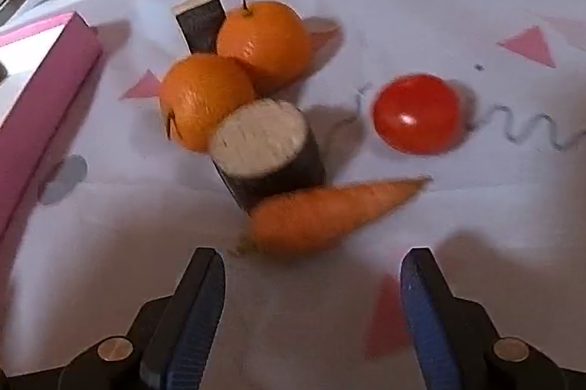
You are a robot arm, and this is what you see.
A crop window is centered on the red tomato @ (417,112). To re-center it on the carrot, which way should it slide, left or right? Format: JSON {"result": "left"}
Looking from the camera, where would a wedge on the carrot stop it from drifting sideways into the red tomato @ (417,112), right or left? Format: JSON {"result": "right"}
